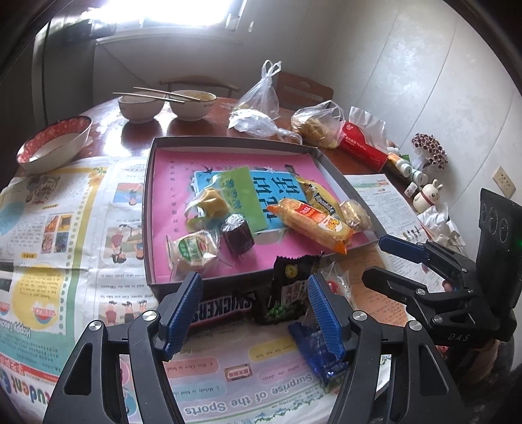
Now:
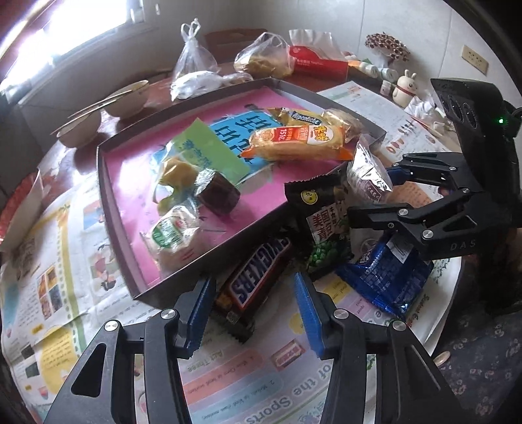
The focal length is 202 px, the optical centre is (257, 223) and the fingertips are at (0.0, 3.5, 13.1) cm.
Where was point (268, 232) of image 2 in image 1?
[254, 283]
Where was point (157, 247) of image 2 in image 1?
[179, 255]
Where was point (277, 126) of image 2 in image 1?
[303, 199]
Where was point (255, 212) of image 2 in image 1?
[258, 262]
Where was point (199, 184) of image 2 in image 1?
[228, 223]
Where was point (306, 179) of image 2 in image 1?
[295, 257]
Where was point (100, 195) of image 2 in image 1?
[145, 187]
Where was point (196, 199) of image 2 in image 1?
[220, 233]
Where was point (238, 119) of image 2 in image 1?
[275, 176]
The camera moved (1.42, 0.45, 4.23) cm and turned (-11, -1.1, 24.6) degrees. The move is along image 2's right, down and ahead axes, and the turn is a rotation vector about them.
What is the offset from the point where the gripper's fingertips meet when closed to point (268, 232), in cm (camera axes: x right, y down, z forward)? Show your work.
In image 1: (254, 283)
Lens distortion: too large to triangulate
Estimated depth ≈ 13.8 cm
Right of the camera = (x − centre x) × depth / focal length = (268 − 257) × 13.8 / 202 = 0.8 cm
Down from the camera = (y − centre y) × depth / focal length = (232 − 223) × 13.8 / 202 = 0.6 cm
Offset = (right, down, depth) − fingertips = (0.8, 0.6, 13.8) − (0.0, 3.5, 13.1) = (0.8, -2.9, 0.7) cm
Between the fingers? no
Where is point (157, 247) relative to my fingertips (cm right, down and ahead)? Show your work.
In image 1: (179, 255)
Lens distortion: too large to triangulate
Estimated depth ≈ 11.7 cm
Right of the camera ≈ -6.3 cm
Down from the camera ≈ 1.6 cm
Offset = (right, down, depth) − fingertips = (-6.3, 1.6, 11.7) − (0.0, 3.5, 13.1) = (-6.3, -1.9, -1.4) cm
Between the fingers? no
